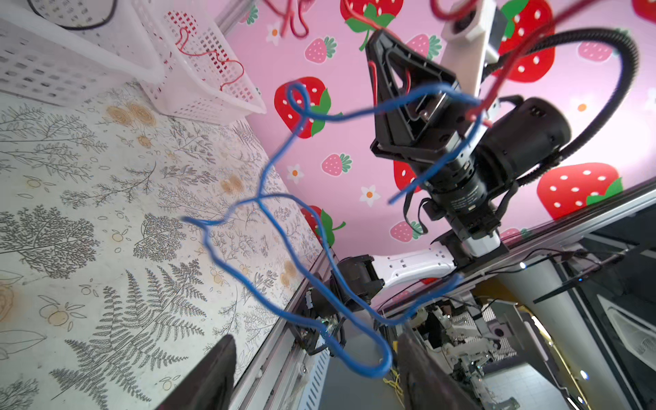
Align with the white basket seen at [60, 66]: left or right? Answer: Left.
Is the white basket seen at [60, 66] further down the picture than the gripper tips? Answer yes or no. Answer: No.
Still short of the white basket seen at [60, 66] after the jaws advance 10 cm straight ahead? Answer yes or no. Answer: Yes.
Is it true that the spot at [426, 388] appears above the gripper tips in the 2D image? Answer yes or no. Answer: No.
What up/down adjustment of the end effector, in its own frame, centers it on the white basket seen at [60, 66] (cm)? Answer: 10.8 cm up.
